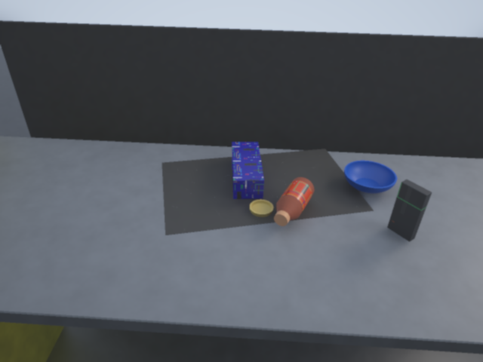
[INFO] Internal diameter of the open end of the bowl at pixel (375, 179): 115 millimeters
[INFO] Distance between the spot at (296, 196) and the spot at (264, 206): 88 millimeters
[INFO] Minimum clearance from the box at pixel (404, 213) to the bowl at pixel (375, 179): 83 millimeters
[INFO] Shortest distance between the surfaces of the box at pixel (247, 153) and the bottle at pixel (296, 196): 49 millimeters
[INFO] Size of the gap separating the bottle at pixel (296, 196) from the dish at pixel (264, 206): 13 millimeters
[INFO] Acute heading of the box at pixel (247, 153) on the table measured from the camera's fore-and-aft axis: 3°
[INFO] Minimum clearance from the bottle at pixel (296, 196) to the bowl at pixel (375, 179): 97 millimeters
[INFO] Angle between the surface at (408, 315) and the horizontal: 0°
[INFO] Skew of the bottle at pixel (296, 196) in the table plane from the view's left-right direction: 63°
